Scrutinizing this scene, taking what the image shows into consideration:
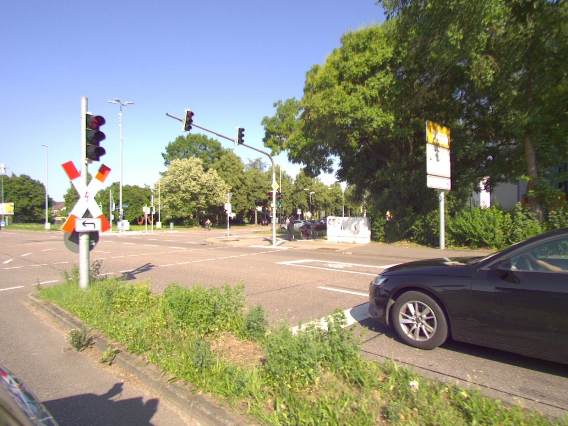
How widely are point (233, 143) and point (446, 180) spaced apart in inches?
408

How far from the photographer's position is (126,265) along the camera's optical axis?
1166cm

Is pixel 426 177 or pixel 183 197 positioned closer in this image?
pixel 426 177

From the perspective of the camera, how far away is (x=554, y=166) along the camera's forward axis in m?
14.8

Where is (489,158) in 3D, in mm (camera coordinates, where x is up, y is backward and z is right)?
(2864, -18765, 11112)

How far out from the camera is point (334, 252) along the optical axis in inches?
657

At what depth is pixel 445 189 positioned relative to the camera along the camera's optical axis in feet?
51.1

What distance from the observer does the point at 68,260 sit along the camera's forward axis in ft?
43.8

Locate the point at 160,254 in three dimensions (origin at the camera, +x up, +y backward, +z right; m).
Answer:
(-1.79, -15.94, -5.46)

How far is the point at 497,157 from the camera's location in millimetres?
17019

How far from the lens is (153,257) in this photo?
14.6 meters

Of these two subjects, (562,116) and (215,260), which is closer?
(215,260)

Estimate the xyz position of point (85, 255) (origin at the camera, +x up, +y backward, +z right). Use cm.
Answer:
(-179, -1587, -870)

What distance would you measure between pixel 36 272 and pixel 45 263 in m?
2.55

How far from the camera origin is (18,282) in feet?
27.6

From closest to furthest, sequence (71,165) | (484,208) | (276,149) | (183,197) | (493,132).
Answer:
(71,165)
(484,208)
(493,132)
(276,149)
(183,197)

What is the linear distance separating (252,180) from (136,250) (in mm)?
58523

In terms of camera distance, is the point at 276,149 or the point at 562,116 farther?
the point at 276,149

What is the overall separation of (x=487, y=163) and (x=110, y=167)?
17600mm

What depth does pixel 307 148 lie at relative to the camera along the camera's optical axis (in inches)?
780

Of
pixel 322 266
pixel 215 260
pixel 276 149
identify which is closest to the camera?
pixel 322 266

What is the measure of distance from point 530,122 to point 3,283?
720 inches

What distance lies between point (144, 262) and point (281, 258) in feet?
16.6
